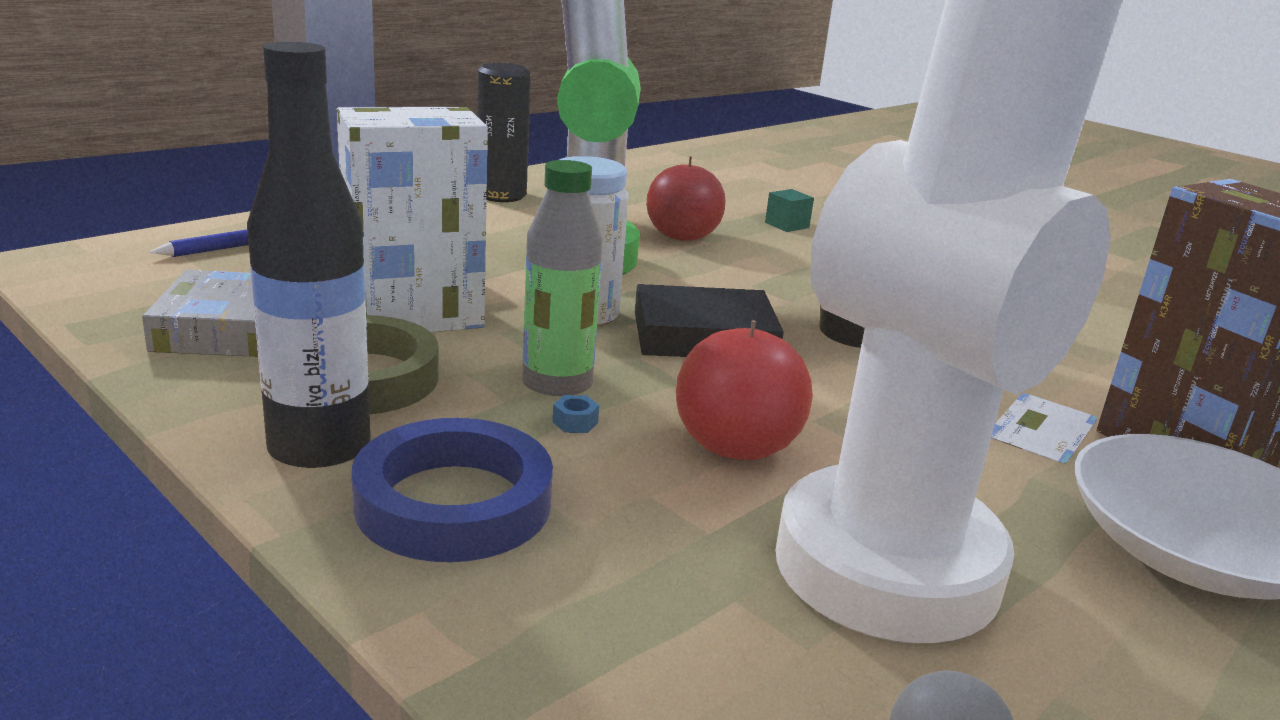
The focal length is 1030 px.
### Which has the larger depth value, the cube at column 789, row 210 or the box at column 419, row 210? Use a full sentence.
Checking the cube at column 789, row 210 against the box at column 419, row 210, the farther from the camera turns out to be the cube.

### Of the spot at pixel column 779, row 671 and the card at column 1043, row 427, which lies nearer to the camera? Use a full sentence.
Of the spot at pixel column 779, row 671 and the card at column 1043, row 427, nearest the camera position is the spot at pixel column 779, row 671.

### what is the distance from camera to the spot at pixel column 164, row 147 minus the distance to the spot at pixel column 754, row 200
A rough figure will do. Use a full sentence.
Relative to the camera, the spot at pixel column 164, row 147 is deeper than the spot at pixel column 754, row 200 by 105 inches.

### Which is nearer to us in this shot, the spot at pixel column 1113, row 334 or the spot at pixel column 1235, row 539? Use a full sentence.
In the comparison between the spot at pixel column 1113, row 334 and the spot at pixel column 1235, row 539, the closer to the camera is the spot at pixel column 1235, row 539.

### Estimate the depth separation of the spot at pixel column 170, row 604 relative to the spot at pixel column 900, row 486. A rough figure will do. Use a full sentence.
The distance from the camera to the spot at pixel column 170, row 604 exceeds that to the spot at pixel column 900, row 486 by 44 inches.

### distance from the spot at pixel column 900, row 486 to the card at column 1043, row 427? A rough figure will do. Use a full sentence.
Between the spot at pixel column 900, row 486 and the card at column 1043, row 427, the distance is 11 inches.

